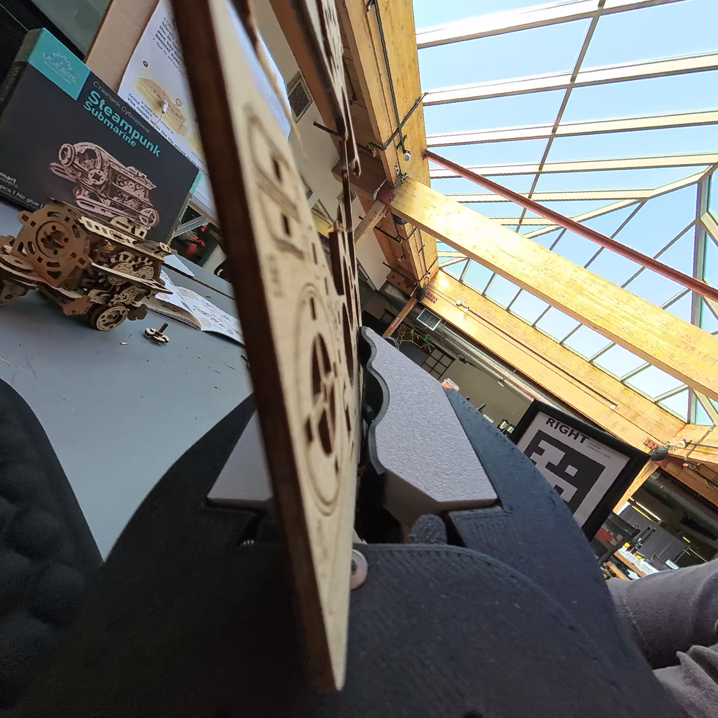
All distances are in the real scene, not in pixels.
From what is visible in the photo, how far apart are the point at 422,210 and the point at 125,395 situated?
5463mm

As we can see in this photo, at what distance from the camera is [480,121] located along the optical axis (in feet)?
15.491

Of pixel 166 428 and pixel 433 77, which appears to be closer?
pixel 166 428

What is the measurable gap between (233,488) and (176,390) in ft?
0.734

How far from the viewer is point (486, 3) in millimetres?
3371

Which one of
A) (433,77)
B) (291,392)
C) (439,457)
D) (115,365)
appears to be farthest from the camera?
(433,77)

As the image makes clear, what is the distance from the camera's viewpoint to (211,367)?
1.096 ft

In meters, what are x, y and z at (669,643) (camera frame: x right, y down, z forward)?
(0.278, 0.255, 0.269)

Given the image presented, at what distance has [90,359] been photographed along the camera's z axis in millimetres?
213

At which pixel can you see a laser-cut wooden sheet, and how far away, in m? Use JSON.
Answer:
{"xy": [295, 311], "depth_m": 0.044}

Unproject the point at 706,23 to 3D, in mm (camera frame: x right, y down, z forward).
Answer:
(3696, -3564, 3203)

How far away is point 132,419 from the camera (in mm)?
193

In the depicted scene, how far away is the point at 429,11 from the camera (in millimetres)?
3524

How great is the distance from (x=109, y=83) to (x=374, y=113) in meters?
4.454

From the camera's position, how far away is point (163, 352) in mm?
292

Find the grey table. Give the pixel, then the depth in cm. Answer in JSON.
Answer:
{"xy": [116, 388], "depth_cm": 20.6}

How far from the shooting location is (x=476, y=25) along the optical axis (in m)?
3.528

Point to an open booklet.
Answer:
(194, 307)

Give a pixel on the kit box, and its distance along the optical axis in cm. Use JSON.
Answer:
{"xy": [97, 135], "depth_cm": 36.4}

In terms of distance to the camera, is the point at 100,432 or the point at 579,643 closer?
the point at 579,643

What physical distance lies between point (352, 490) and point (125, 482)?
0.149 metres

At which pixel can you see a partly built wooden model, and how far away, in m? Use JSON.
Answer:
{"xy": [77, 272], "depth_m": 0.212}
